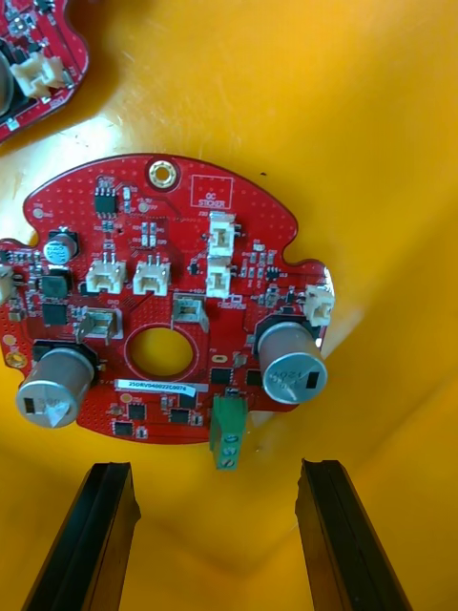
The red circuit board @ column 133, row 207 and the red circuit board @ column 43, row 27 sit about 4.1 centimeters from each other.
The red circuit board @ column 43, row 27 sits 7.9 centimeters from the camera.
